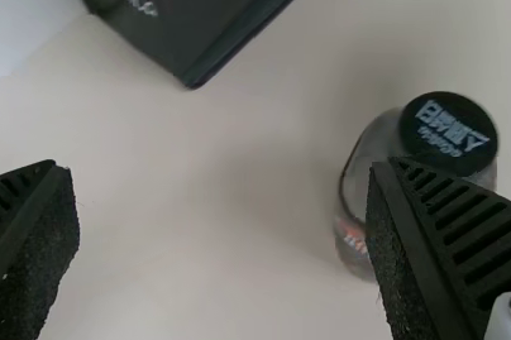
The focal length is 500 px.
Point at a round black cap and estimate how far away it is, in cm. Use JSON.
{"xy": [449, 133], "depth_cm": 18.8}
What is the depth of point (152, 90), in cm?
39.3
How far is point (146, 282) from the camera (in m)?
0.330
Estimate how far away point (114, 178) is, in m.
0.363
